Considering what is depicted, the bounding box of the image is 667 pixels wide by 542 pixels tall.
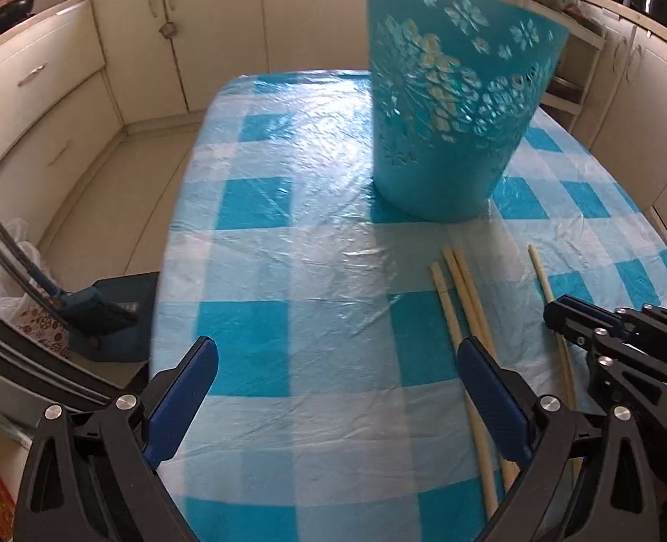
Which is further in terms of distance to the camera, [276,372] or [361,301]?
[361,301]

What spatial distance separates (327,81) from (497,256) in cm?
30.7

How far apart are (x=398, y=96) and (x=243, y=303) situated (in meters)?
0.148

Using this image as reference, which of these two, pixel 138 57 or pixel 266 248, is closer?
pixel 266 248

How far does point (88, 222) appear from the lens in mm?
780

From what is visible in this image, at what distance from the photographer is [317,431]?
129mm

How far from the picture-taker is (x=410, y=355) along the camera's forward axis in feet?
0.499

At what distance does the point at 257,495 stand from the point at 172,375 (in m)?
0.078

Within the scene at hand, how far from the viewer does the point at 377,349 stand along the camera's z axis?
0.155 meters

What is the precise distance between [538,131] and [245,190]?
375 millimetres

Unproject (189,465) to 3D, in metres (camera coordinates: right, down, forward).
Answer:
(-0.071, 0.097, 0.112)

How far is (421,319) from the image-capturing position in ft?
0.539

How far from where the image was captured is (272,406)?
0.444ft

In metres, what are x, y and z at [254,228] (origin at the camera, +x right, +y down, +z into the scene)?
(-0.054, -0.029, 0.201)

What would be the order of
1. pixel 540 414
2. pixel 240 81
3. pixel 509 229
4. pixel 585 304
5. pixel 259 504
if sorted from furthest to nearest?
1. pixel 240 81
2. pixel 509 229
3. pixel 585 304
4. pixel 259 504
5. pixel 540 414

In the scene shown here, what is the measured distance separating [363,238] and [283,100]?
0.222m

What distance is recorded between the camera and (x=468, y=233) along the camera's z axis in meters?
0.202

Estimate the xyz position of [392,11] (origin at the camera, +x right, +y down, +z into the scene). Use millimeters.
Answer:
(29, -126, 103)

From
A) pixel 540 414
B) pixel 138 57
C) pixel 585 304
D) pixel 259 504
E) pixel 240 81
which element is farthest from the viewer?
pixel 138 57

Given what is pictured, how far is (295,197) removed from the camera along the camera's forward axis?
0.219m

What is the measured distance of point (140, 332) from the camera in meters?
0.570

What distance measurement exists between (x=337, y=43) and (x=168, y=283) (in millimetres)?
996

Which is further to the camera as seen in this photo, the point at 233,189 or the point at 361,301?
the point at 233,189
